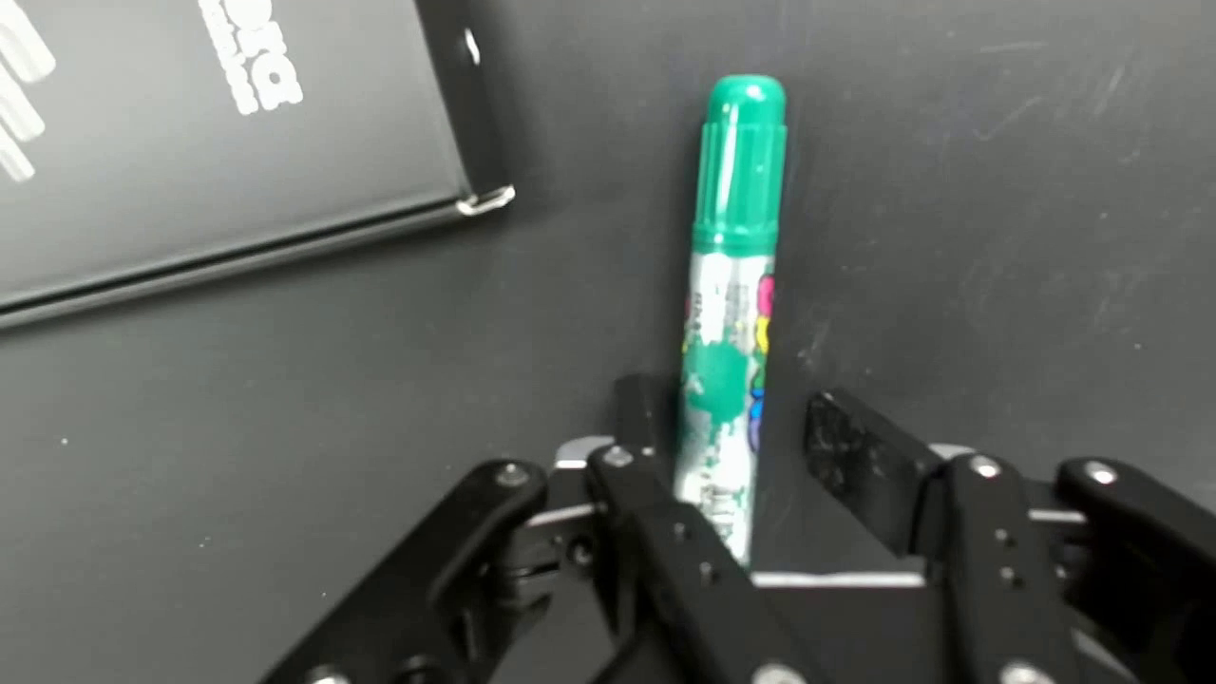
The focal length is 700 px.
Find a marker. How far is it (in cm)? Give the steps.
Pixel: (731, 313)
Opposite edges: (687, 315), (768, 322)
Size in the image = sqrt((768 - 687)**2 + (322 - 315)**2) = 81 px
Physical size ~ 1.7 cm
Depth = focal length * physical size / size in the image = 700 * 1.7 / 81 = 14.7 cm
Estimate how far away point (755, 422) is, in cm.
15.4
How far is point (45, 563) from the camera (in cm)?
20.3
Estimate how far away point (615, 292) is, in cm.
16.0
